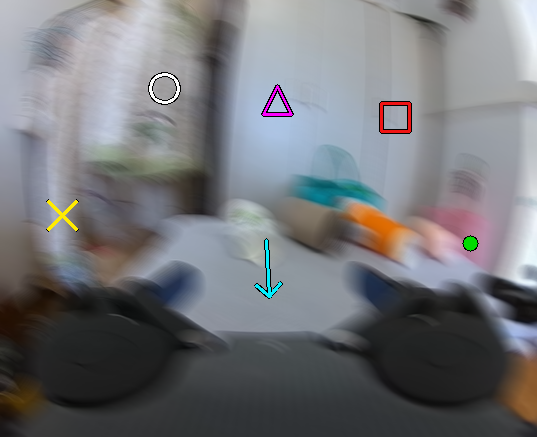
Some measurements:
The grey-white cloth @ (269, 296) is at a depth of 27.2 cm.
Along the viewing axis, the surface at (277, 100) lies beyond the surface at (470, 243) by 25.1 cm.
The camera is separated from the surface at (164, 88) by 64.1 cm.
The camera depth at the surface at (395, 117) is 105.1 cm.
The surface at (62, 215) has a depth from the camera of 59.5 cm.
